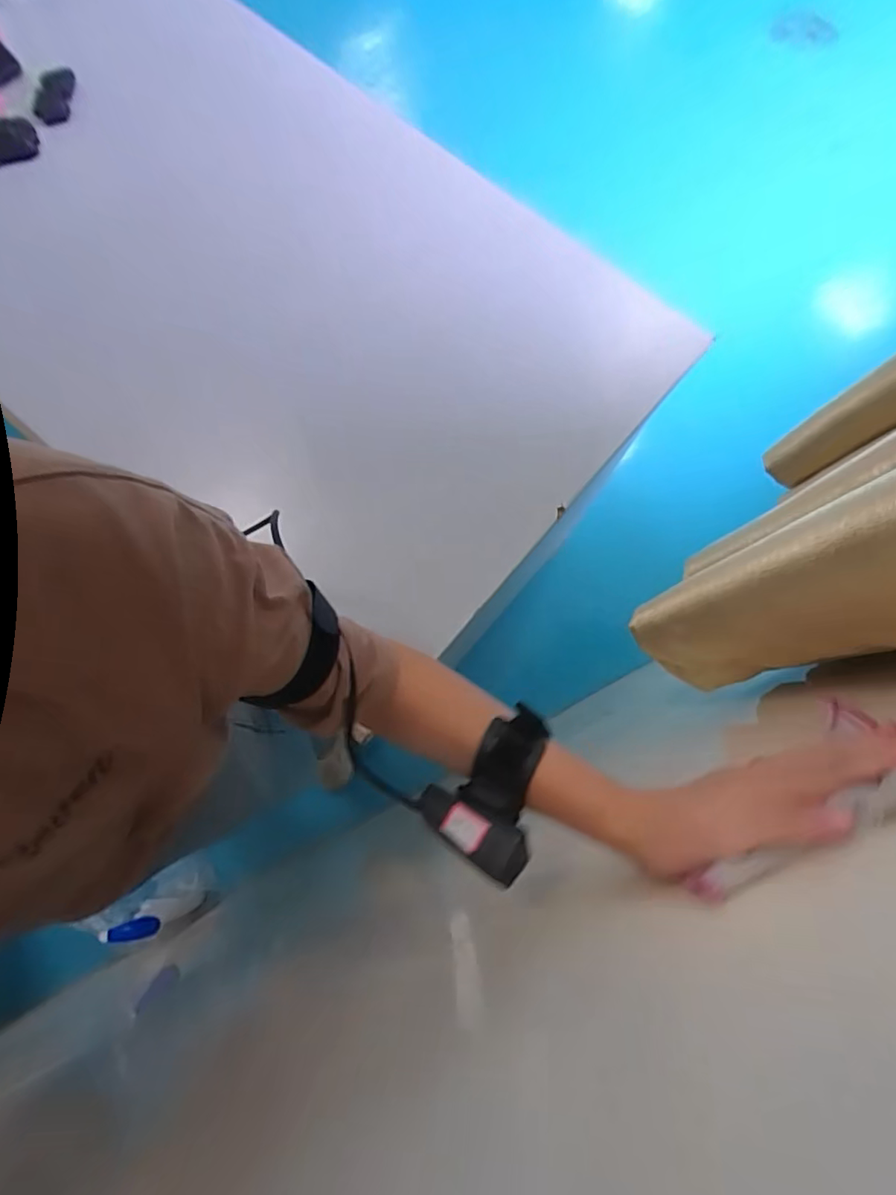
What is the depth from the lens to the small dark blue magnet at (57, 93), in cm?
68.7
